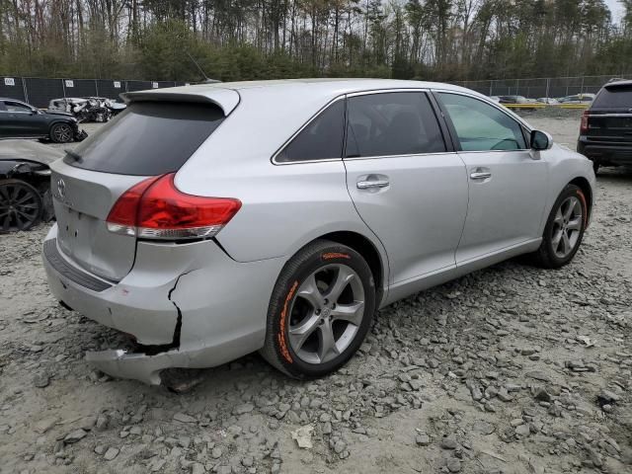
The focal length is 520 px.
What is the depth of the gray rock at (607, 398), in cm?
271.5
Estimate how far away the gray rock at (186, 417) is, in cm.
257.8
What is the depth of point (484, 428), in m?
2.504
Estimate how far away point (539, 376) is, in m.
2.932
